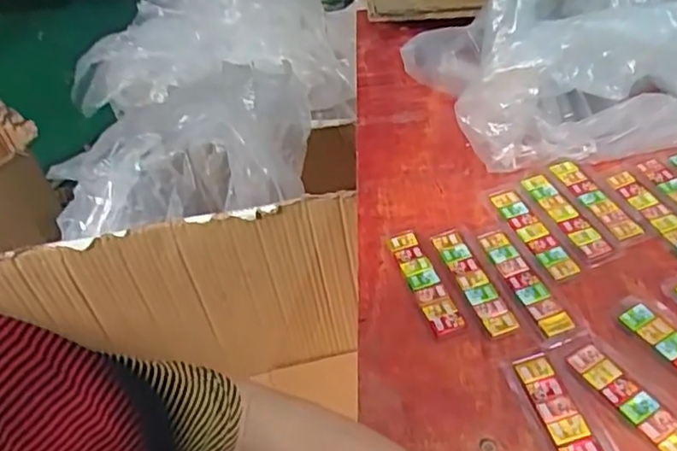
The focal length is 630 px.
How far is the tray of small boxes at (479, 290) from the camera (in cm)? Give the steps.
Edges: (443, 233), (506, 333)
Real size ~ 10.0 cm
Apparent size = sqrt((506 - 443)**2 + (333 - 233)**2) = 118 px
Depth = focal length * real size / apparent size = 630 * 10.0 / 118 = 53.4 cm
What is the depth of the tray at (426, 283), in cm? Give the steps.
Edges: (397, 234), (451, 331)
Real size ~ 9.5 cm
Apparent size = sqrt((451 - 397)**2 + (331 - 234)**2) = 111 px
Depth = focal length * real size / apparent size = 630 * 9.5 / 111 = 53.9 cm
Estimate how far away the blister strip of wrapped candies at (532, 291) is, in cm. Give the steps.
Edges: (489, 232), (563, 332)
Real size ~ 10.4 cm
Apparent size = sqrt((563 - 489)**2 + (332 - 232)**2) = 124 px
Depth = focal length * real size / apparent size = 630 * 10.4 / 124 = 52.8 cm
